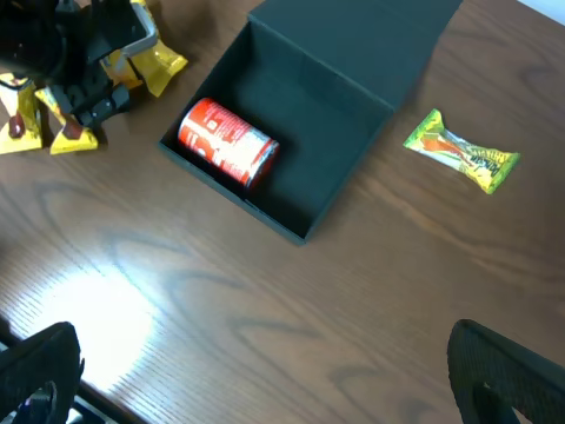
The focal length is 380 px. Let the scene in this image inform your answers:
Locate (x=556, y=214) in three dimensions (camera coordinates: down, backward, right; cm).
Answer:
(0.4, -51.2, 35.1)

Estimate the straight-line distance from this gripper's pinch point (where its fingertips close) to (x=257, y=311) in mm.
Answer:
389

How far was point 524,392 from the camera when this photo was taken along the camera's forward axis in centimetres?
7.0

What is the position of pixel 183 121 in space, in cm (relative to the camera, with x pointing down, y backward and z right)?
(-10.2, -42.6, -11.3)

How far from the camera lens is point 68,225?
18.47 inches

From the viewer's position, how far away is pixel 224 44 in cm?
51.1

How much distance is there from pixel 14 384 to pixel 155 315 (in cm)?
41.9

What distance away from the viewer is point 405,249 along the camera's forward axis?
494mm

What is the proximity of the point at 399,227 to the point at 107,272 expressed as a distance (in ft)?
1.23

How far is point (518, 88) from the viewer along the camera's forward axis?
1.741 feet

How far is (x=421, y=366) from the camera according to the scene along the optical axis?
1.567 ft

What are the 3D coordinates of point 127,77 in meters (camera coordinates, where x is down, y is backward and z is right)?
(-0.173, -0.474, -0.198)

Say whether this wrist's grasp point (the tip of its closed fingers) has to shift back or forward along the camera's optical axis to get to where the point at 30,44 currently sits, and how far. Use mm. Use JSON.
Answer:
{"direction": "forward", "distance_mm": 211}

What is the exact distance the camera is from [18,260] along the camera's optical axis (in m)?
0.46

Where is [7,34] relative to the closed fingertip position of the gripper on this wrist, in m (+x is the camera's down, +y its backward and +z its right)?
(-0.173, -0.187, -0.209)

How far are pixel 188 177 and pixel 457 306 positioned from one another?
0.38 metres

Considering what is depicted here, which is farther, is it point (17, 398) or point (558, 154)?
point (558, 154)

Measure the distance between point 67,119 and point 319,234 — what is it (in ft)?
1.13

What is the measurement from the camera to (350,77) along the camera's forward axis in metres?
0.43

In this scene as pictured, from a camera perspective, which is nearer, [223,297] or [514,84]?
[223,297]

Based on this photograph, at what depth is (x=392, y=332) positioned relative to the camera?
481 mm

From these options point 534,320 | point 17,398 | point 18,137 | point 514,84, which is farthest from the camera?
point 514,84

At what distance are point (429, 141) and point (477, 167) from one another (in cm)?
6.5

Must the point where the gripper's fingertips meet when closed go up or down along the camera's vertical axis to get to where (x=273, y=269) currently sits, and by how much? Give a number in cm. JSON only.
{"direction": "down", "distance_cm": 3.7}

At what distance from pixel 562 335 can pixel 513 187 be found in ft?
0.62

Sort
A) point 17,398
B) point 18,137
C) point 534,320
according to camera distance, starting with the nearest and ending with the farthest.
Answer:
point 17,398, point 18,137, point 534,320

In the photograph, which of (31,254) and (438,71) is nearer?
(31,254)
